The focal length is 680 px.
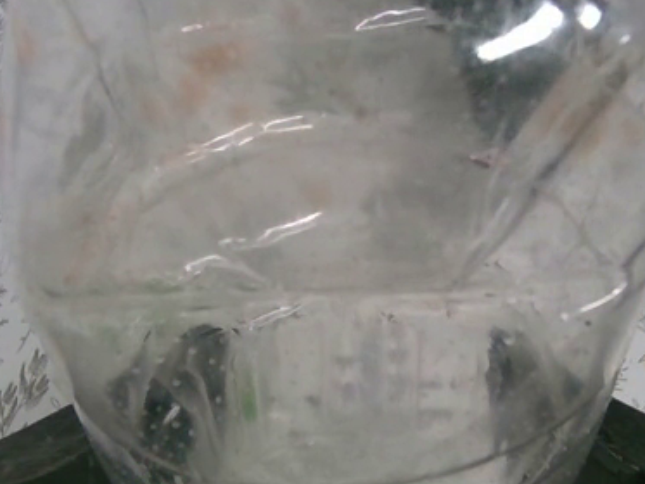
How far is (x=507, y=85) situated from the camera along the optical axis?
0.325 meters

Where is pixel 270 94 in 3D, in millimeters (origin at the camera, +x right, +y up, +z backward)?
(-24, 69, -318)

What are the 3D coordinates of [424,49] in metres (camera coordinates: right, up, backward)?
(0.049, 0.092, -0.324)

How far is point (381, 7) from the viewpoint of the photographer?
325mm

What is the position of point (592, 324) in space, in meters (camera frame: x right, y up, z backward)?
(0.138, -0.042, -0.340)

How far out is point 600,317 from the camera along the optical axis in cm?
34.2

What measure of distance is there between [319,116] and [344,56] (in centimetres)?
3.2

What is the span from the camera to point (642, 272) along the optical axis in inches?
14.28

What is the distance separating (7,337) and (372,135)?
9.49 inches

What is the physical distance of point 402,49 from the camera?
324 mm

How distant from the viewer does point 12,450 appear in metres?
0.087

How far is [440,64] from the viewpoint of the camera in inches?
12.75

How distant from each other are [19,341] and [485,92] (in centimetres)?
28.9

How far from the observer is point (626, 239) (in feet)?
1.175

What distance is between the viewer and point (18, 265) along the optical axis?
0.404 metres
